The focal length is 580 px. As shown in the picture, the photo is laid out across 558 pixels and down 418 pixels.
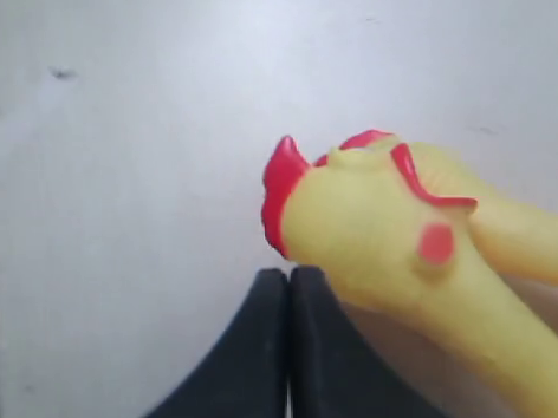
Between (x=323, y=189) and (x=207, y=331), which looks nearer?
(x=323, y=189)

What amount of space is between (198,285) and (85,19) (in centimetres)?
16.7

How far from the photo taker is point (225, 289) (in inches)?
9.82

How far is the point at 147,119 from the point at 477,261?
17.7cm

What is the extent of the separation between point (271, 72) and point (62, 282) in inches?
5.37

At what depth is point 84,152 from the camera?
11.22 inches

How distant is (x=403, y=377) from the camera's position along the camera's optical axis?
228 mm

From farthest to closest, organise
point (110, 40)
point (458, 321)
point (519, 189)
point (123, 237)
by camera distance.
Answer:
point (110, 40)
point (123, 237)
point (519, 189)
point (458, 321)

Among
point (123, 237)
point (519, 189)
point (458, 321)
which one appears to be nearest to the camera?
point (458, 321)

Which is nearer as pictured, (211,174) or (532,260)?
(532,260)

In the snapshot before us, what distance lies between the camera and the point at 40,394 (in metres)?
0.25

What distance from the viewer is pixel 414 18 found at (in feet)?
0.92

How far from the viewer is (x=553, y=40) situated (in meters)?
0.27

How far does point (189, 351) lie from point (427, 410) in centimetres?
18.2

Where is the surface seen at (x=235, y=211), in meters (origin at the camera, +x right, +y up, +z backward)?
(-0.019, -0.001, -0.261)

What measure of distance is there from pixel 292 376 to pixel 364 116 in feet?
0.60

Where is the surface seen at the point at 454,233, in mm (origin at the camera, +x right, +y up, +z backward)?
(52, -7, -174)

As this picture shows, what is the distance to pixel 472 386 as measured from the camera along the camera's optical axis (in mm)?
223

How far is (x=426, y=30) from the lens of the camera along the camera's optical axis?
0.912ft

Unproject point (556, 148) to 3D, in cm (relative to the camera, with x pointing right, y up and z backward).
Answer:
(11.9, 2.6, -24.8)

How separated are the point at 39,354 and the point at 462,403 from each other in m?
0.17

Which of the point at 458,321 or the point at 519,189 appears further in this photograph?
the point at 519,189

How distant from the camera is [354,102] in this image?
0.27 m
